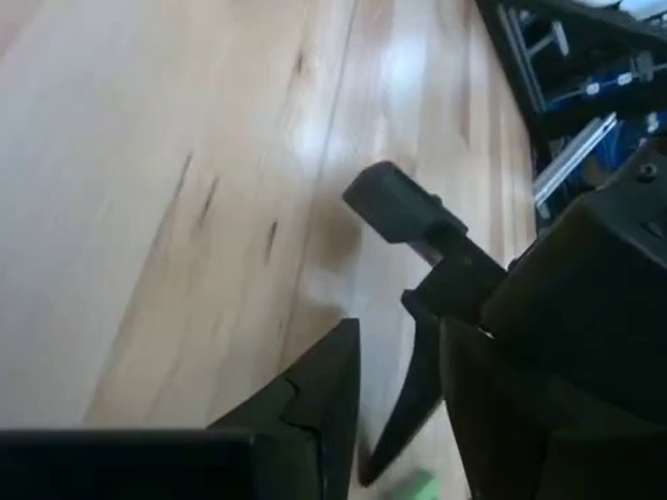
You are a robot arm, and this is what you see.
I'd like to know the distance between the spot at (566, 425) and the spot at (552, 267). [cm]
4.0
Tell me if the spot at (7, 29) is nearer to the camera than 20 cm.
yes
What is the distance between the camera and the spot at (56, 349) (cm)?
9.3
